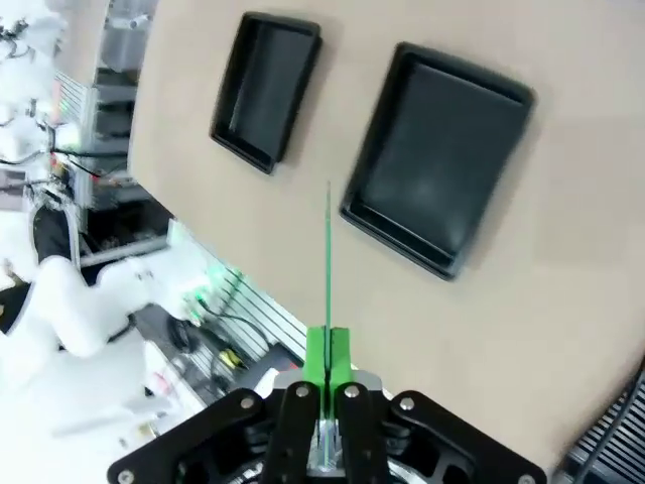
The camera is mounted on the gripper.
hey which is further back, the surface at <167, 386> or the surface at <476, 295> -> surface at <167, 386>
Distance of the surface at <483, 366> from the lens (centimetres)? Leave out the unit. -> 34.3
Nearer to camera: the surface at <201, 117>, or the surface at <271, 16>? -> surface at <271, 16>
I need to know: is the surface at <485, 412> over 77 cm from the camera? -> nope
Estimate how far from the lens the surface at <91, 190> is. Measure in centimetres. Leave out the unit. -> 153.7
